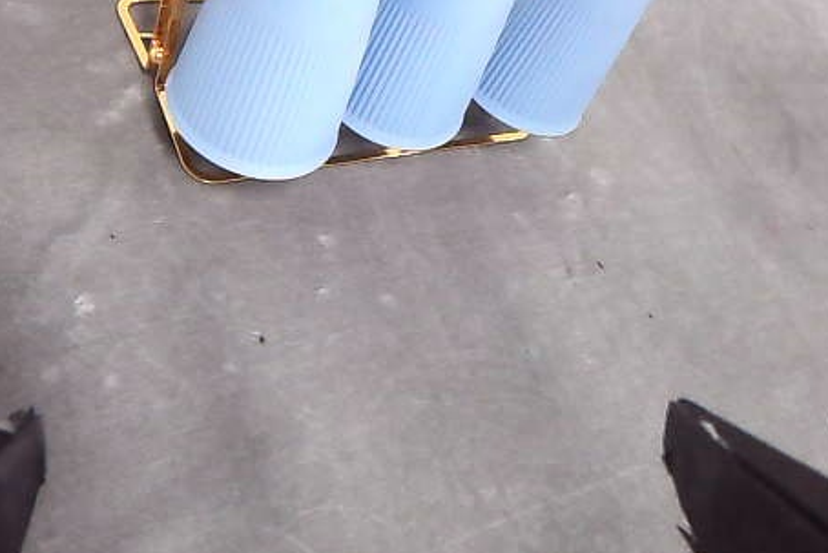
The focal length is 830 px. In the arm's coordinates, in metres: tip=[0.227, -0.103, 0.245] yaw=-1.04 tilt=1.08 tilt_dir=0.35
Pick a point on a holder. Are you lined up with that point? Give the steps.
Holder: pixel (157, 42)
Spot straight below the gripper: below the picture
Gap right in the picture: about -0.049 m
Gap up in the picture: about 0.285 m
Picture right, in the arm's axes = (cos(yaw), sin(yaw)) = (cos(-1.04), sin(-1.04)) = (0.506, -0.862)
Picture up, in the arm's axes = (-sin(yaw), cos(yaw)) = (0.862, 0.506)
Move = gap right * picture right + gap up * picture up = -0.049 * (0.506, -0.862) + 0.285 * (0.862, 0.506) = (0.221, 0.186) m
Goal = tip + move = (0.227, -0.103) + (0.221, 0.186) = (0.448, 0.083) m
Distance to move = sqrt(0.221^2 + 0.186^2) = 0.289 m
Lined up (within 0.02 m)? 0.289 >= 0.02, so no
